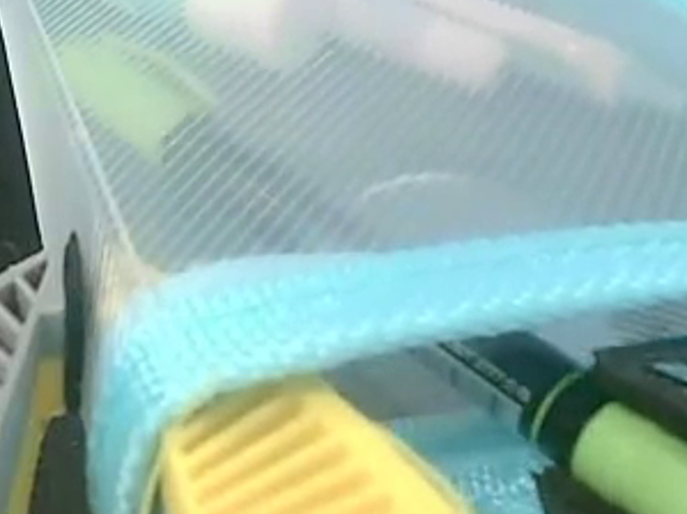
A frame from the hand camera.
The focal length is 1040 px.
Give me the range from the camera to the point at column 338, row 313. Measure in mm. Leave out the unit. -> 105
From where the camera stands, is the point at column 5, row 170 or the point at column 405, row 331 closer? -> point at column 405, row 331
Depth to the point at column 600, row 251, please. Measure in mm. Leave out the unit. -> 121
